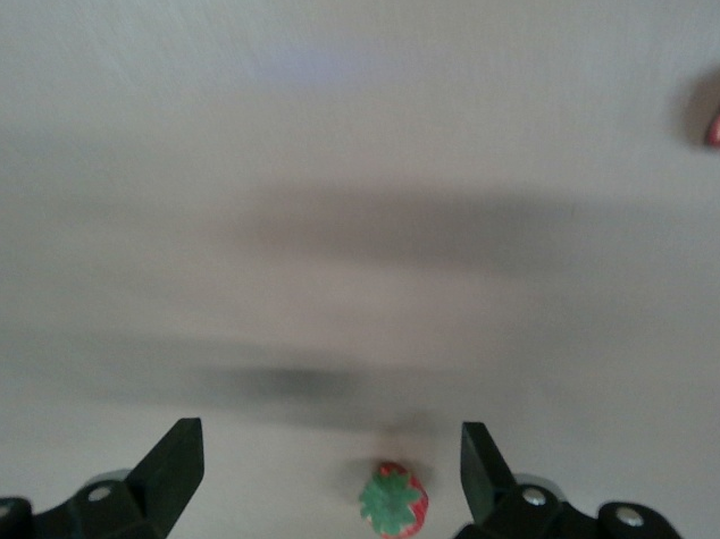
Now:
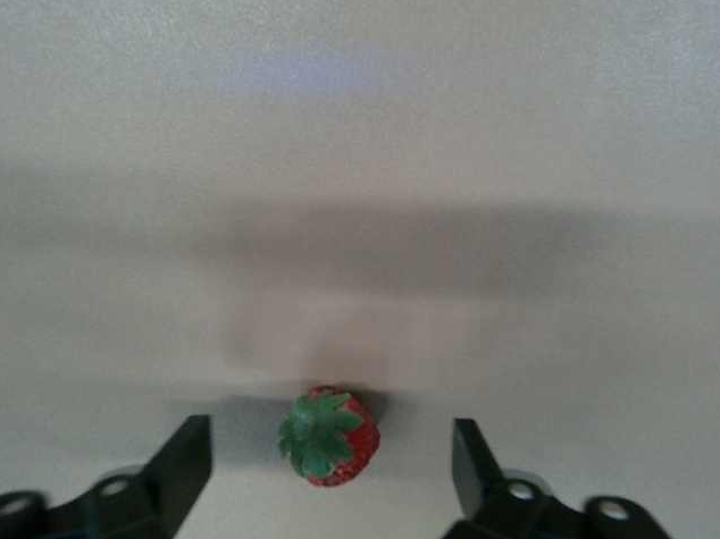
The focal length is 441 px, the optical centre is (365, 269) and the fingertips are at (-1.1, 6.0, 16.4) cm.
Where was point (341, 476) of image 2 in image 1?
[407, 534]
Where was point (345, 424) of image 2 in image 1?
[411, 500]
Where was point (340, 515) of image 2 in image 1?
out of view
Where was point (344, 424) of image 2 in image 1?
[410, 500]
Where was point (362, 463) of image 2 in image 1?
[420, 524]
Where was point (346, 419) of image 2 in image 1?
[412, 495]
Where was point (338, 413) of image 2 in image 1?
[406, 491]
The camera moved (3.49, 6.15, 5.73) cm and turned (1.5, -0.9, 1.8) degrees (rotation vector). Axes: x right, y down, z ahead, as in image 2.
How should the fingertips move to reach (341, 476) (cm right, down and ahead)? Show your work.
Match in image 1: (407, 534)
Lens distortion: small
With the camera's turn undone = (407, 534) rotated by (-1.5, 0.9, -1.8) degrees = (423, 549)
Disparity in x = 423 − 341 = 82 px
Pixels from centre = 423 − 365 = 58 px
Depth = (focal length × move right − pixels from centre × move ahead) / disparity = (441 × 3.49 − 58 × 5.73) / 82 = (1539.09 − 332.34) / 82 = 1206.75 / 82 = 14.7 cm
Right of the camera = (x − centre x) × depth / focal length = (341 − 365) × 14.7 / 441 = -0.8 cm
Down from the camera = (y − centre y) × depth / focal length = (476 − 269) × 14.7 / 441 = 6.9 cm
From the fingertips = (right, down, depth) − fingertips = (-0.8, 6.9, 14.7) − (-1.1, 6.0, 16.4) = (0.3, 0.9, -1.7) cm
If I closed now, would that point be between the fingertips? yes
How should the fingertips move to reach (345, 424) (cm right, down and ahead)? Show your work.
Match in image 1: (411, 500)
Lens distortion: small
With the camera's turn undone = (411, 500) rotated by (-1.5, 0.9, -1.8) degrees = (426, 514)
Disparity in y = 514 − 424 = 90 px
Pixels from centre = 514 − 269 = 245 px
Depth = (focal length × move down − pixels from centre × move ahead) / disparity = (441 × 6.15 − 245 × 5.73) / 90 = (2712.15 − 1403.85) / 90 = 1308.3 / 90 = 14.5 cm
Right of the camera = (x − centre x) × depth / focal length = (345 − 365) × 14.5 / 441 = -0.7 cm
Down from the camera = (y − centre y) × depth / focal length = (424 − 269) × 14.5 / 441 = 5.1 cm
From the fingertips = (right, down, depth) − fingertips = (-0.7, 5.1, 14.5) − (-1.1, 6.0, 16.4) = (0.4, -0.9, -1.9) cm
If I closed now, would that point be between the fingertips? yes
